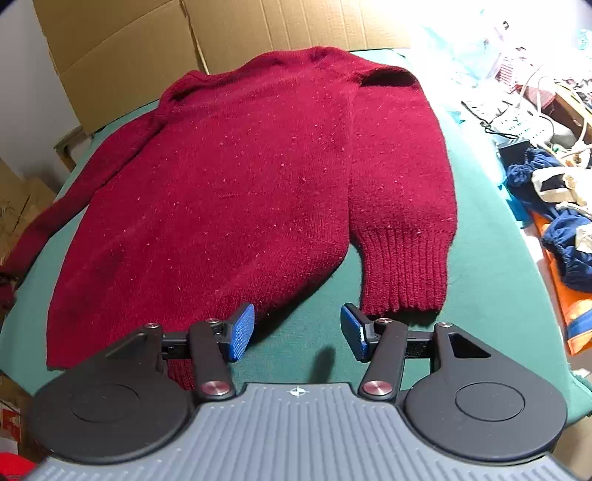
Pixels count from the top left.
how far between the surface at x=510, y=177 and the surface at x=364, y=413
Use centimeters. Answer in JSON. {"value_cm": 36.3}
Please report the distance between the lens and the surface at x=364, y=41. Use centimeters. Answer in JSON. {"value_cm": 43.9}
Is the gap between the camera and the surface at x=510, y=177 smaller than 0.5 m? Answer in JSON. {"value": true}
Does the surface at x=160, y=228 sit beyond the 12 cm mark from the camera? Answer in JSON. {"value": true}
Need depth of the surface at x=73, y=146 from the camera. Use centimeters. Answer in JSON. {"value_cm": 76.1}
